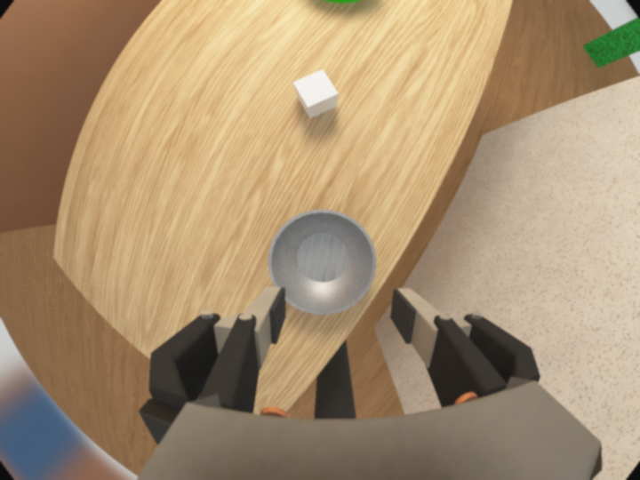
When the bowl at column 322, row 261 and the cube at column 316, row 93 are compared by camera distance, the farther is the bowl.
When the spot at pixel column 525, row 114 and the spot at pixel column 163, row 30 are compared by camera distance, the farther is the spot at pixel column 525, row 114.
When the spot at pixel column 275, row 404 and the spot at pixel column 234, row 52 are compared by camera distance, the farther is the spot at pixel column 275, row 404.
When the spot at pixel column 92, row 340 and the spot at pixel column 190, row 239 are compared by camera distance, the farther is the spot at pixel column 92, row 340.
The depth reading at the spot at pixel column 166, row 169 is 242 millimeters.
